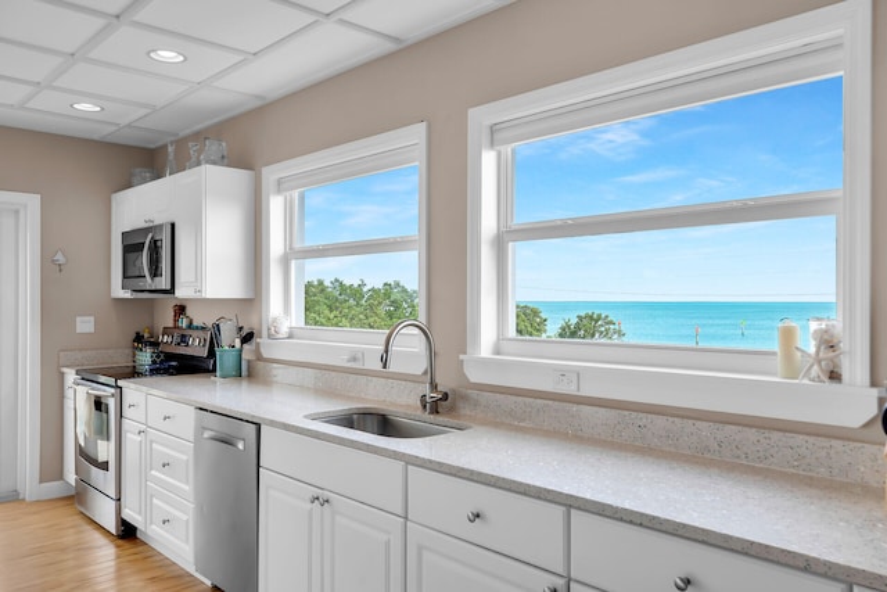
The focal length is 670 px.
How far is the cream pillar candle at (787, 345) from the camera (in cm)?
190.0
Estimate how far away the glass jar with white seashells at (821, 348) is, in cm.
181.9
